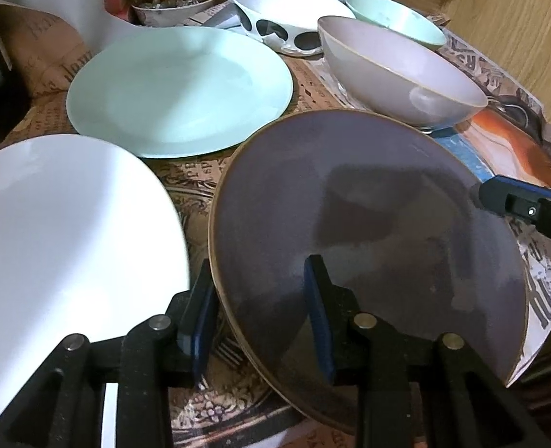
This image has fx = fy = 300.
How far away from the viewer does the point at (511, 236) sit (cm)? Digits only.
15.2

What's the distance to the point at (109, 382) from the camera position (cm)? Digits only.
6.8

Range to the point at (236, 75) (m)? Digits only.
0.230

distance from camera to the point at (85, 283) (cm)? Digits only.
12.3

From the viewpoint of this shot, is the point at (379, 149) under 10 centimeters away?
no

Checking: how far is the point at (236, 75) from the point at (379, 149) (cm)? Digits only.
13.6

